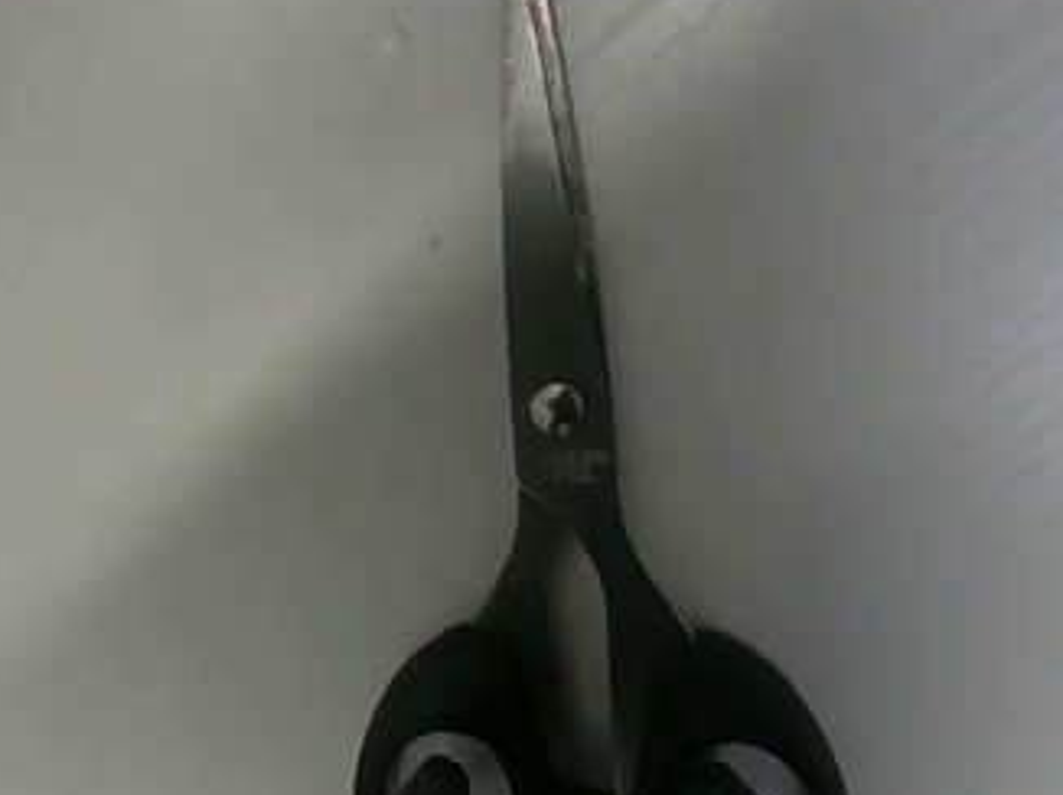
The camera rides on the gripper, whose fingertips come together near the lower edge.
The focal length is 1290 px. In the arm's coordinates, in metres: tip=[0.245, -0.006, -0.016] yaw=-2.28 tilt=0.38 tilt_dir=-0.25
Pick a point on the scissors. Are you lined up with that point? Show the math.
Scissors: at (692, 695)
Where the gripper would land: (572, 789)
Offset right in the image ≈ 0.013 m
Offset up in the image ≈ 0.018 m
Image right, in the arm's axes = (cos(yaw), sin(yaw)) = (cos(-2.28), sin(-2.28)) = (-0.651, -0.759)
Image up, in the arm's axes = (-sin(yaw), cos(yaw)) = (0.759, -0.651)
Move = offset right × image right + offset up × image up = 0.013 × (-0.651, -0.759) + 0.018 × (0.759, -0.651) = (0.005, -0.022) m
Goal = tip + move = (0.245, -0.006) + (0.005, -0.022) = (0.250, -0.028) m
Length of the move = √(0.005² + (-0.022)²) = 0.023 m
Lined up (within 0.02 m)? 0.023 ≥ 0.02, so no
